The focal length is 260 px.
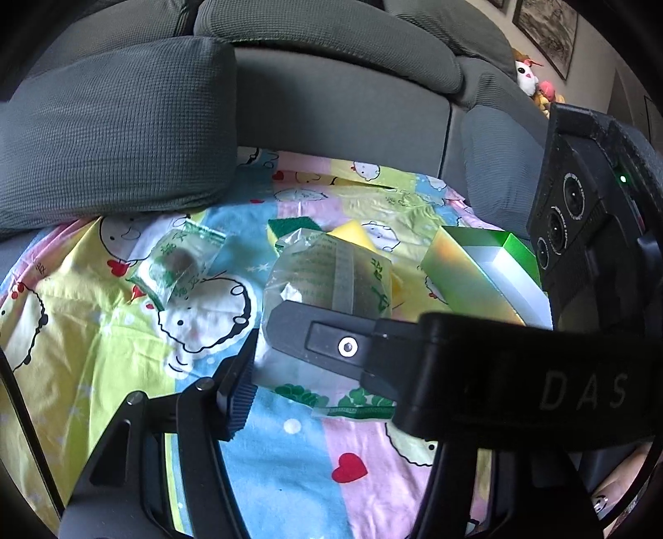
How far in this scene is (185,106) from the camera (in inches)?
10.62

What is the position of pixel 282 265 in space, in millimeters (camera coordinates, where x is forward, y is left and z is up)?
(117, 23, 2)

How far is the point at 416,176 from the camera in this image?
0.63 m

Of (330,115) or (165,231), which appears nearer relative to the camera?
(165,231)

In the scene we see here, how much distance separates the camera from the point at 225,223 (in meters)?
0.34

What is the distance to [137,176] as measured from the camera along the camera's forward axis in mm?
261

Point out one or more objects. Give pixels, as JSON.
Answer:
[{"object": "cartoon sheet", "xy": [83, 332]}, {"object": "green box", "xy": [485, 274]}, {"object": "grey cushion", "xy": [116, 137]}]

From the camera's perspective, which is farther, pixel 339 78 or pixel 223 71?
pixel 339 78

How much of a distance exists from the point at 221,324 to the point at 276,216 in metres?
0.22

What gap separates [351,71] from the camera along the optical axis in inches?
18.76

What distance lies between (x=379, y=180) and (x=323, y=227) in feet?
0.93

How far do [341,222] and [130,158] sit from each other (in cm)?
34.8

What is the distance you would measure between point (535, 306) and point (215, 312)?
47.1cm

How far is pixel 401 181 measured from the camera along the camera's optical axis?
0.61 m

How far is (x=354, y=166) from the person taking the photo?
1.878 ft

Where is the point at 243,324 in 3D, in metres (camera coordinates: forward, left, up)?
(0.229, 0.084, -0.051)

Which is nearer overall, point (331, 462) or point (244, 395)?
point (244, 395)

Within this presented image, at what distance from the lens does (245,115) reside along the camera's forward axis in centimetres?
46.3
